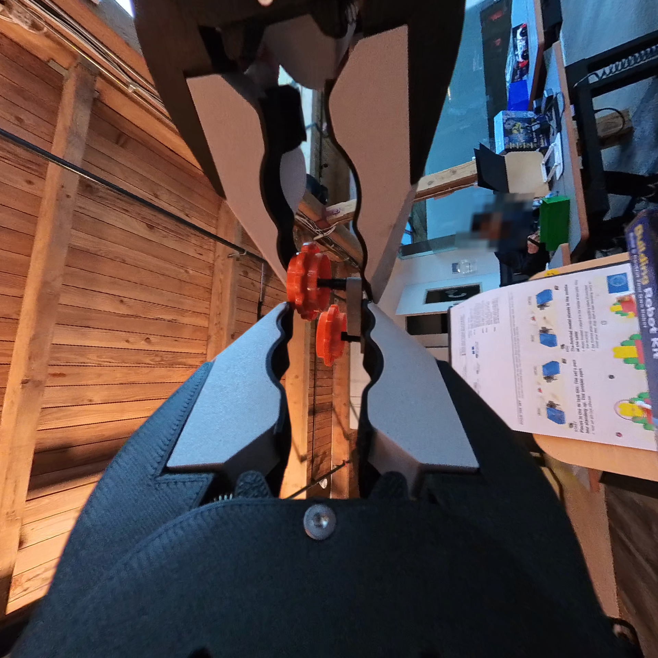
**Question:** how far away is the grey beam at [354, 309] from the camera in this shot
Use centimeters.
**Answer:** 14.2 cm, roughly.

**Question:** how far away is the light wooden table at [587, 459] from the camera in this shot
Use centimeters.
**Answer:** 44.0 cm, roughly.

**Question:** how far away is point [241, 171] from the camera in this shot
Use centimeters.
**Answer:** 10.9 cm, roughly.

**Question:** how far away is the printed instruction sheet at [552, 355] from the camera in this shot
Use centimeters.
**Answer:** 48.9 cm, roughly.

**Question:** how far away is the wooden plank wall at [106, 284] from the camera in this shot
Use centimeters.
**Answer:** 197.4 cm, roughly.

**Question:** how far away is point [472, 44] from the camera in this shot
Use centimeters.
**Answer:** 437.0 cm, roughly.

